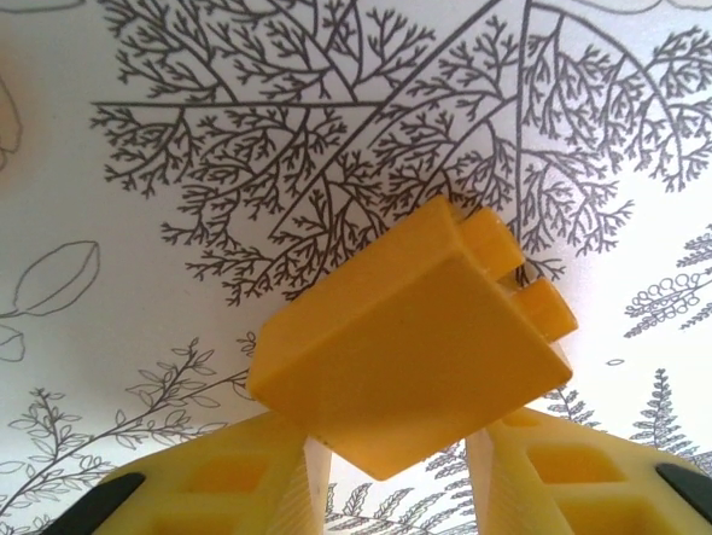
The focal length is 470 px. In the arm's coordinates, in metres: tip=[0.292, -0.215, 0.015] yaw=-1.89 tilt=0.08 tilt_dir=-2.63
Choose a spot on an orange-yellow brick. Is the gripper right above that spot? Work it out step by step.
Orange-yellow brick: at (416, 344)
Spot straight below the gripper: (399, 418)
Error right in the image: about 0.002 m
Error up in the image: about 0.032 m
Image right, in the arm's axes = (cos(yaw), sin(yaw)) = (cos(-1.89), sin(-1.89)) = (-0.314, -0.949)
Image up, in the arm's axes = (-sin(yaw), cos(yaw)) = (0.949, -0.314)
Move = error right * image right + error up * image up = 0.002 * (-0.314, -0.949) + 0.032 * (0.949, -0.314) = (0.030, -0.012) m
New position = tip + move = (0.292, -0.215) + (0.030, -0.012) = (0.322, -0.227) m
Distance to move = sqrt(0.030^2 + (-0.012)^2) = 0.032 m
Lined up (within 0.02 m)? 0.032 >= 0.02, so no
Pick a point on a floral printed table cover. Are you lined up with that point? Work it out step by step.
Floral printed table cover: at (221, 121)
Spot straight below the gripper: (399, 418)
Error right in the image: about -0.023 m
Error up in the image: about 0.060 m
Image right, in the arm's axes = (cos(yaw), sin(yaw)) = (cos(-1.89), sin(-1.89)) = (-0.314, -0.949)
Image up, in the arm's axes = (-sin(yaw), cos(yaw)) = (0.949, -0.314)
Move = error right * image right + error up * image up = -0.023 * (-0.314, -0.949) + 0.060 * (0.949, -0.314) = (0.064, 0.003) m
New position = tip + move = (0.292, -0.215) + (0.064, 0.003) = (0.356, -0.212) m
Distance to move = sqrt(0.064^2 + 0.003^2) = 0.064 m
Lined up (within 0.02 m)? 0.064 >= 0.02, so no
